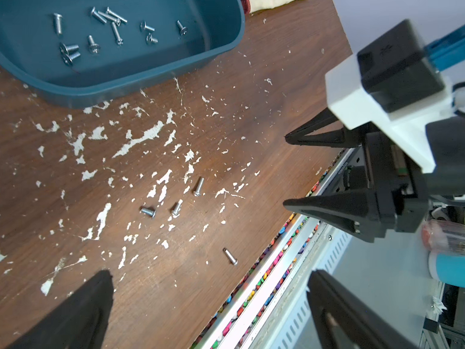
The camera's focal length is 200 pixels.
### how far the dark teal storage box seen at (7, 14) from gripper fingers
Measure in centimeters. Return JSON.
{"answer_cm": 26.8}

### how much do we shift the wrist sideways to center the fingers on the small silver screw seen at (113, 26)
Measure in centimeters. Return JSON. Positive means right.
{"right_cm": -10.5}

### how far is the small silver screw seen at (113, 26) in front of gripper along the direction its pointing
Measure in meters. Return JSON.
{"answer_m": 0.205}

